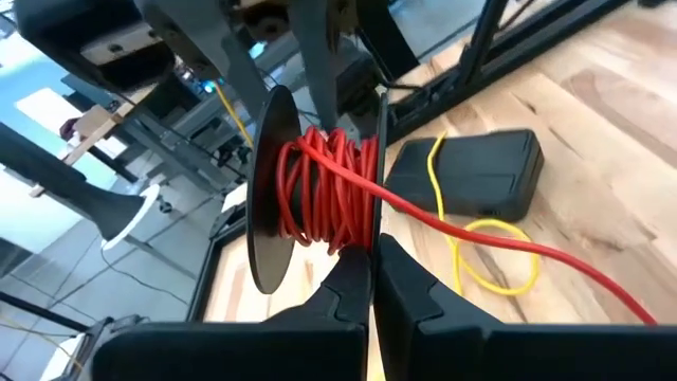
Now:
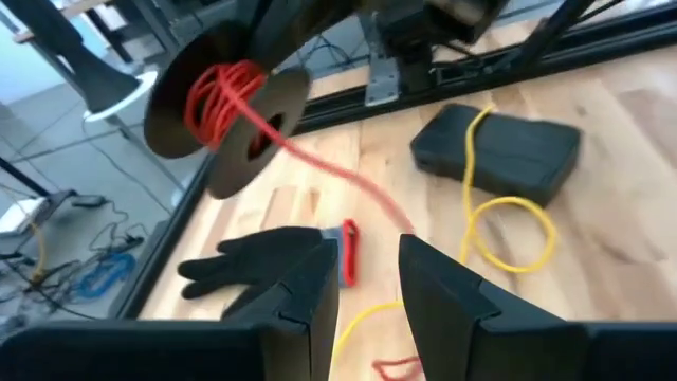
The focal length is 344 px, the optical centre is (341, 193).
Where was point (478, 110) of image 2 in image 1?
[434, 139]
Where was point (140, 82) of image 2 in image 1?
[144, 197]
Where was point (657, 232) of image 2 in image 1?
[640, 208]
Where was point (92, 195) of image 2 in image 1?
[127, 316]
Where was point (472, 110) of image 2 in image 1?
[429, 141]
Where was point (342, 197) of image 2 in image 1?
[329, 261]
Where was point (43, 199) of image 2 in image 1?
[83, 334]
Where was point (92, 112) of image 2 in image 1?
[108, 240]
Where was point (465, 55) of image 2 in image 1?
[413, 90]
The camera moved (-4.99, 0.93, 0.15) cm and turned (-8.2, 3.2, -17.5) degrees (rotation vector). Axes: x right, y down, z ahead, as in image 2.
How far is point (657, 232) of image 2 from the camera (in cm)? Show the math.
Match in image 1: (640, 208)
Lens distortion: small
Corrected for the turn = (640, 208) rotated by (8.2, -3.2, 17.5) degrees = (594, 241)
Disparity in x = 594 - 657 = -63 px
Pixels from centre = 594 - 341 = 253 px
Depth = (focal length * move right - pixels from centre * move ahead) / disparity = (344 * (-4.99) - 253 * 0.15) / (-63) = (-1716.56 - 37.95) / (-63) = -1754.51 / (-63) = 27.8 cm
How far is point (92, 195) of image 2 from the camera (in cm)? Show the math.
Match in image 1: (127, 316)
Lens distortion: small
Corrected for the turn = (127, 316) rotated by (8.2, -3.2, 17.5) degrees = (85, 195)
Disparity in x = 85 - 92 = -7 px, too small to triangulate
Estimated depth ~ 247.2 cm
